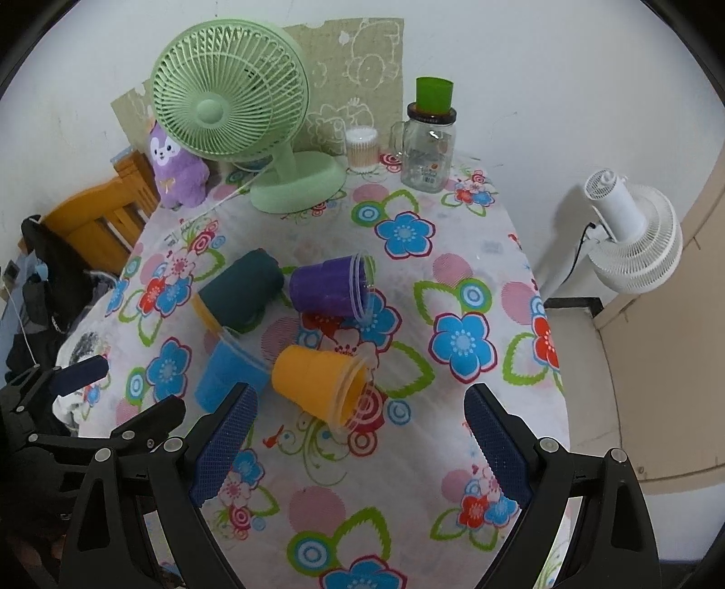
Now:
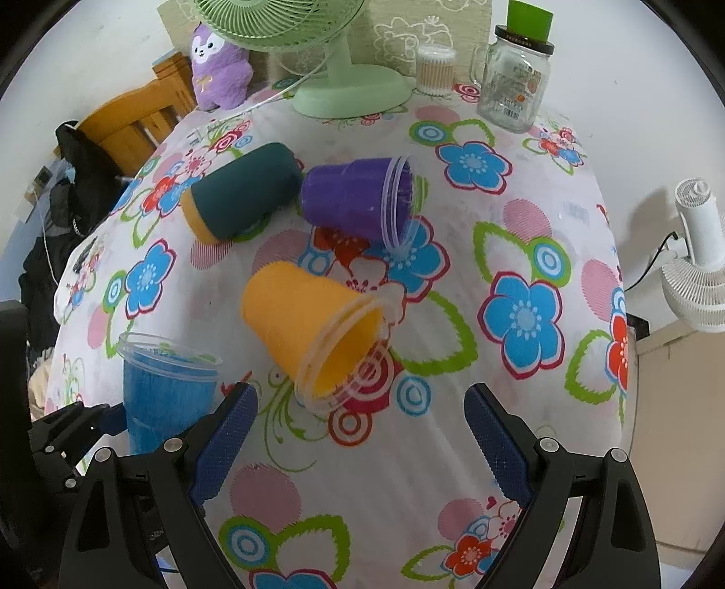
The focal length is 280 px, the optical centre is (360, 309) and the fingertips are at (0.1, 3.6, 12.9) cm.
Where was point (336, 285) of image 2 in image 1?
[332, 353]
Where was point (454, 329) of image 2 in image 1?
[414, 362]
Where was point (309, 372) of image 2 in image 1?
[335, 417]
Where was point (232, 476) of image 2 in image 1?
[287, 503]
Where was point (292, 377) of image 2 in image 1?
[321, 422]
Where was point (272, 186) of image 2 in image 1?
[263, 286]
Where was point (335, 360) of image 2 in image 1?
[346, 403]
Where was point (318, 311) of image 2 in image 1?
[331, 374]
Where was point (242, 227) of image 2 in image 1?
[244, 320]
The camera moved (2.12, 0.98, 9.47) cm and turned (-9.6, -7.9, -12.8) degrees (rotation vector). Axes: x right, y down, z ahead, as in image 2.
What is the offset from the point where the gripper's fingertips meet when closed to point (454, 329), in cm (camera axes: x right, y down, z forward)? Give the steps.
Match in image 1: (414, 362)
Lens distortion: small
With the camera's turn undone = (414, 362) rotated by (9.6, 7.9, 12.8) degrees = (445, 331)
Shift in x = 445 - 454 = -9 px, too small to triangulate
Depth by eye ≈ 19.3 cm
Right of the camera ≈ 6.7 cm
Down from the camera ≈ 1.4 cm
From the fingertips = (right, down, depth) - fingertips = (6.7, 1.4, 19.3) - (0.1, 3.6, 12.9) = (6.6, -2.2, 6.4) cm
If I closed now, would that point be between the fingertips? no
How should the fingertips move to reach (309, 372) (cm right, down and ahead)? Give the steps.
Match in image 1: (335, 417)
Lens distortion: small
With the camera's turn undone = (335, 417) rotated by (9.6, 7.9, 12.8) degrees = (357, 362)
Shift in x = 357 - 309 = 48 px
Pixels from centre = 357 - 360 = -3 px
Depth = (focal length × move right - pixels from centre × move ahead) / shift = (280 × 2.12 - (-3) × 9.47) / 48 = (593.6 - (-28.41)) / 48 = 622.01 / 48 = 13.0 cm
Right of the camera ≈ -2.5 cm
Down from the camera ≈ 3.0 cm
From the fingertips = (right, down, depth) - fingertips = (-2.5, 3.0, 13.0) - (0.1, 3.6, 12.9) = (-2.6, -0.6, 0.1) cm
If I closed now, would that point be between the fingertips? maybe
